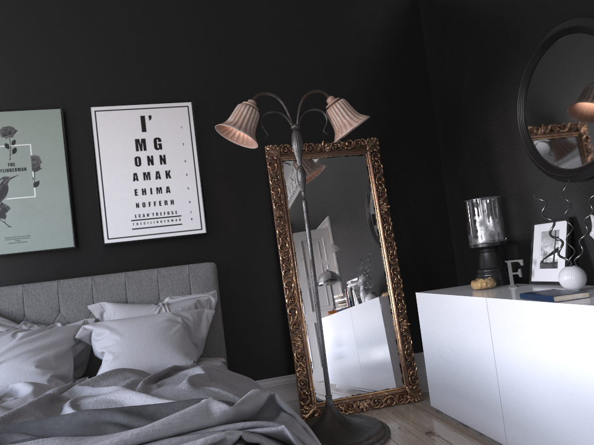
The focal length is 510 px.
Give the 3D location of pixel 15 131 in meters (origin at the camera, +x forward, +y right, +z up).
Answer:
(3.79, -2.07, 0.75)

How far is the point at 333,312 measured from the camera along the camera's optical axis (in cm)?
409

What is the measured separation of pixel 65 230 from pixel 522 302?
10.2 ft

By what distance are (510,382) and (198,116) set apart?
2.94m

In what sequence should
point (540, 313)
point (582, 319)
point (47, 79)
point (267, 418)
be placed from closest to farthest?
point (267, 418), point (582, 319), point (540, 313), point (47, 79)

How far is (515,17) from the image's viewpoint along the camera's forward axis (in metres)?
3.41

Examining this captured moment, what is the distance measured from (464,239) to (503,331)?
1.62 metres

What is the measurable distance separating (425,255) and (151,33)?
292 centimetres

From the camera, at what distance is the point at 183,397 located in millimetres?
2309

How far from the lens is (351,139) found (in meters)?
4.40

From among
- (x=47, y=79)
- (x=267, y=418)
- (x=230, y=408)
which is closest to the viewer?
(x=230, y=408)

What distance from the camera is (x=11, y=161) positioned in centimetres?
377

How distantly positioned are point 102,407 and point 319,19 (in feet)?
11.7

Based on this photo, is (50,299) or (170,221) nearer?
(50,299)

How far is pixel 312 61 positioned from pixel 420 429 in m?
3.01

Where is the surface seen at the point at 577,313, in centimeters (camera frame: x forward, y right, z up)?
(226, 123, -36)

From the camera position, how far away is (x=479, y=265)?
3678 millimetres

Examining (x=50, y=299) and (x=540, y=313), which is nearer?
(x=540, y=313)

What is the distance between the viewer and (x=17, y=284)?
3.76 metres

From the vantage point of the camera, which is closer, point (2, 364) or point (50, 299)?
point (2, 364)

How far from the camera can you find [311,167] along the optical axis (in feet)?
14.0

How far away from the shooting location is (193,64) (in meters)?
4.16

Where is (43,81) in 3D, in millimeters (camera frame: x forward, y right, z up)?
(3911, -1925, 1148)
